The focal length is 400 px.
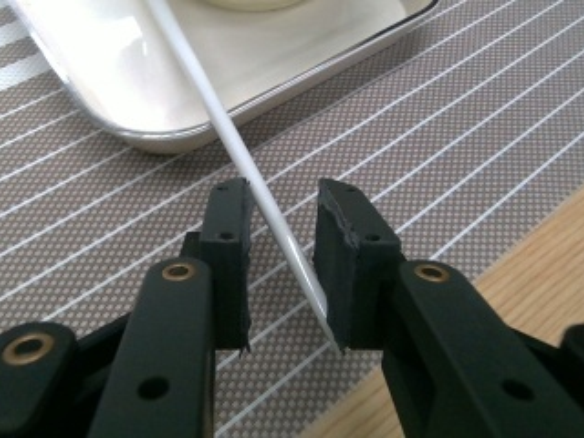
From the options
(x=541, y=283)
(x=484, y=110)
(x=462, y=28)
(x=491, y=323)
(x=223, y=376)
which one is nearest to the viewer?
(x=491, y=323)

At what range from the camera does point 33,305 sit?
10.5 centimetres

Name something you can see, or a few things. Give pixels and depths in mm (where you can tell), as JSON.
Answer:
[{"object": "thin white stick", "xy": [252, 174]}, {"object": "white square plate", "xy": [145, 92], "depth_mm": 140}]

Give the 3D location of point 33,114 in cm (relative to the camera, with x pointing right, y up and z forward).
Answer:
(-9.2, 3.8, 13.3)

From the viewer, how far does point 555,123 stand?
0.517 ft

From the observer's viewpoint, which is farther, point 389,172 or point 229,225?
point 389,172

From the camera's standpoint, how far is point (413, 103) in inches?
6.05

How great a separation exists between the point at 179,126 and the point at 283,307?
0.07 metres

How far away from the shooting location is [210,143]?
0.14 metres

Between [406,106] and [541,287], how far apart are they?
76mm

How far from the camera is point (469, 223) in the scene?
0.437 feet

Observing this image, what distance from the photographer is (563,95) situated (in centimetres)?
16.5

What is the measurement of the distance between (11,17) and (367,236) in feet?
0.57

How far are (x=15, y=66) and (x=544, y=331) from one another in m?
0.20

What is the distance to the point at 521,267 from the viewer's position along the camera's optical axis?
0.13 meters

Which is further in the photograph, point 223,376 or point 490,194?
point 490,194

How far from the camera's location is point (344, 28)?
0.17 meters

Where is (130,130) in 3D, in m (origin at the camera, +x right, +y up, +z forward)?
(-0.047, 0.026, 0.112)
